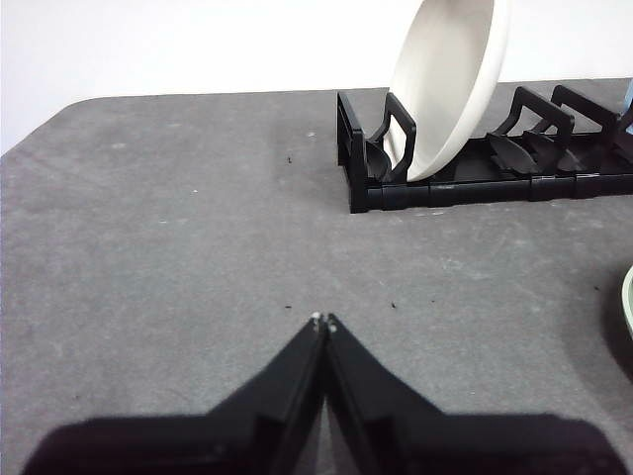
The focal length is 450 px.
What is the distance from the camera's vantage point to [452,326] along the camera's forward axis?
297mm

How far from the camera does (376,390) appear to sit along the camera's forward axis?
3.39 inches

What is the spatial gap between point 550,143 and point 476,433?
0.473m

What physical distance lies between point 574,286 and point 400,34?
1.740ft

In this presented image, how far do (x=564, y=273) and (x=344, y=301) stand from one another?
16.9cm

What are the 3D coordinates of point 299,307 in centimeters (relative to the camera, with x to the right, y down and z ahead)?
(-1.7, 4.8, 31.4)

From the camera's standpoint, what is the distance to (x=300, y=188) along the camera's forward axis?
46.0 cm

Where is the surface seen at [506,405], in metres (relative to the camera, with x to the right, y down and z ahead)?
(0.100, 0.092, 0.248)

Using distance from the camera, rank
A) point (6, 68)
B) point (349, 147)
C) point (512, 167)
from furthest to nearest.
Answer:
point (6, 68), point (512, 167), point (349, 147)

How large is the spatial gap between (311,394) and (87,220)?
0.382 metres

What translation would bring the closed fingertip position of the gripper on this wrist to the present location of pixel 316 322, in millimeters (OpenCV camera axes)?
(-3, -6, 1)

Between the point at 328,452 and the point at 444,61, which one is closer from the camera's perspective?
the point at 328,452

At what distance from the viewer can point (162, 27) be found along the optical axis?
2.215ft

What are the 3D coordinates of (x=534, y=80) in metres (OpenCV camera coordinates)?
(0.366, -0.274, 0.786)

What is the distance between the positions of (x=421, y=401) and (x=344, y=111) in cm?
38.0

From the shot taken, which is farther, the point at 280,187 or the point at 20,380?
the point at 280,187

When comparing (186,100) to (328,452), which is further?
(186,100)

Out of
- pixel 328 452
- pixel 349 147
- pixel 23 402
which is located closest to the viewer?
pixel 328 452

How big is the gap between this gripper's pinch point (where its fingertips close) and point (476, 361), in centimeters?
18.0

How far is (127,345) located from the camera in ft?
0.940

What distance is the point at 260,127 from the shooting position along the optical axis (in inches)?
23.87

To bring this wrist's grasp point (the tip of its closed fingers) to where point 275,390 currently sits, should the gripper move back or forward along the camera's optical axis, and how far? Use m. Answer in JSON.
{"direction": "back", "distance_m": 0.037}

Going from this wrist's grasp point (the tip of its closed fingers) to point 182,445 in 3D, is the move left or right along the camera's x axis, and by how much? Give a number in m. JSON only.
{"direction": "left", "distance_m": 0.017}

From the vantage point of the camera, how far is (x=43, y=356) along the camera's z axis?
28.1cm

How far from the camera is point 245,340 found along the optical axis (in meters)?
0.289

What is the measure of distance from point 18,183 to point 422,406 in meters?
0.529

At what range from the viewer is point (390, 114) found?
1.577 feet
